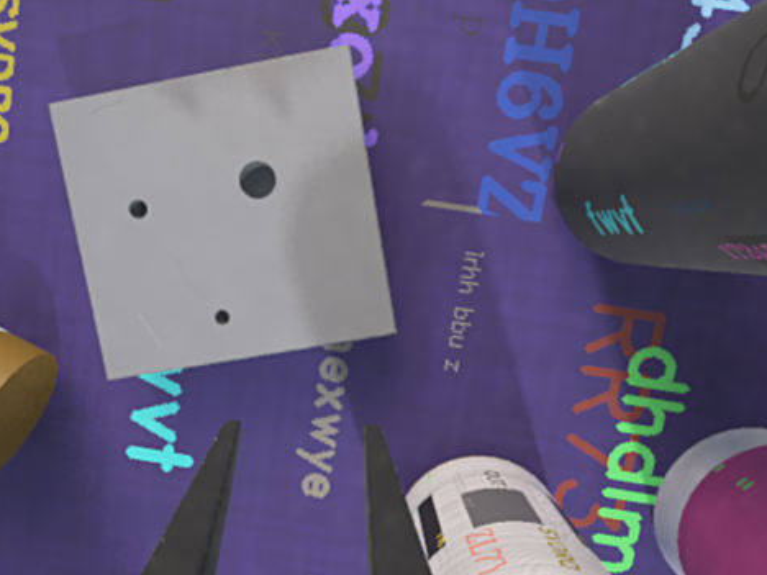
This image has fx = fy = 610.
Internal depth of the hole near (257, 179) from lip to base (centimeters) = 1.1
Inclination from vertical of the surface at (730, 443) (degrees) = 0
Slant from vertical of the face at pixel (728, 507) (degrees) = 0
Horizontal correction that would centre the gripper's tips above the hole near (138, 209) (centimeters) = 6.5
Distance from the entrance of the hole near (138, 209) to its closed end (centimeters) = 0.9
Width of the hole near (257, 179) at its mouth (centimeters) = 1.0
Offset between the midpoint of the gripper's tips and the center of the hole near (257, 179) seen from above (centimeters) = 5.1
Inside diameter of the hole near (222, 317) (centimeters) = 0.4
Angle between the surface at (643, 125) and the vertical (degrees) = 0
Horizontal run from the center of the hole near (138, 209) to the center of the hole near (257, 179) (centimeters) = 3.4
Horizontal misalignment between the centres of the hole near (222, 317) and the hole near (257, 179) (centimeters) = 3.9
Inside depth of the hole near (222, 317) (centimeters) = 0.7
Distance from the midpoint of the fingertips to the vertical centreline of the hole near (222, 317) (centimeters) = 3.1
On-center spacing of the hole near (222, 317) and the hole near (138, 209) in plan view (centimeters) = 3.8
